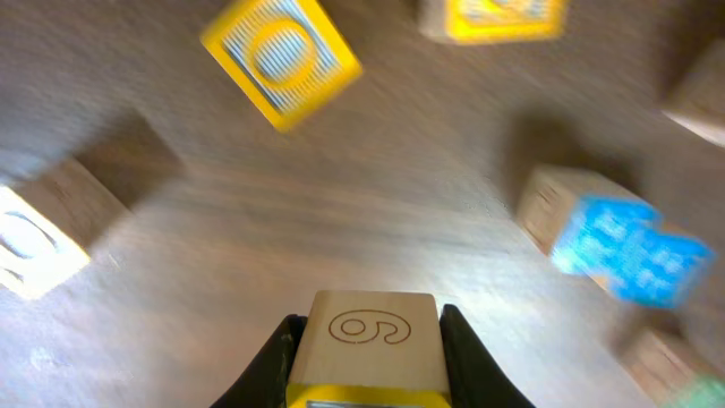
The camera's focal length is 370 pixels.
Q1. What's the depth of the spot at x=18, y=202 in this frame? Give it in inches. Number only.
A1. 4.3

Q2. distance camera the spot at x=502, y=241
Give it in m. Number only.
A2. 0.168

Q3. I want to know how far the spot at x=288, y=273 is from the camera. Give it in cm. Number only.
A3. 16.6

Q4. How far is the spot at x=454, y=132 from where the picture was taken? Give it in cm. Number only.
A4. 14.3

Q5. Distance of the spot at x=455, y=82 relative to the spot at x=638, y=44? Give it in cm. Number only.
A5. 6.9

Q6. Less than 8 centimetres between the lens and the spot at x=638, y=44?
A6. No

